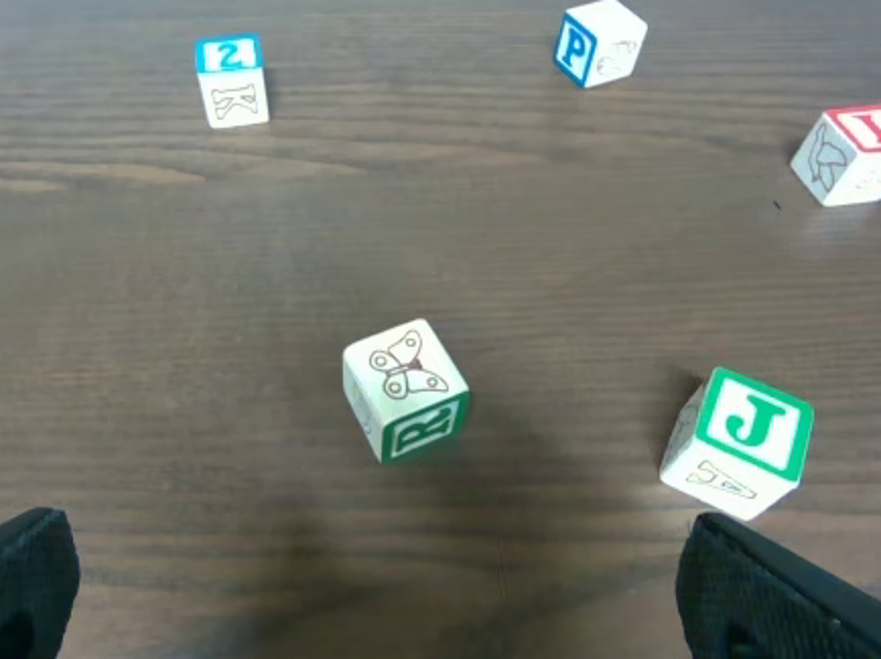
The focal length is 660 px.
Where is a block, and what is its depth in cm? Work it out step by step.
Position in the image: (404, 386)
Edges: (383, 333), (429, 446)
Size in the image = sqrt((429 - 383)**2 + (446 - 333)**2) = 122 px
Real size ~ 3.9 cm
Depth = focal length * real size / size in the image = 660 * 3.9 / 122 = 21.1 cm
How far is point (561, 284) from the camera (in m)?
0.26
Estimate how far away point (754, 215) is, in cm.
28.6
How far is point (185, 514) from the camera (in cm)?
20.6
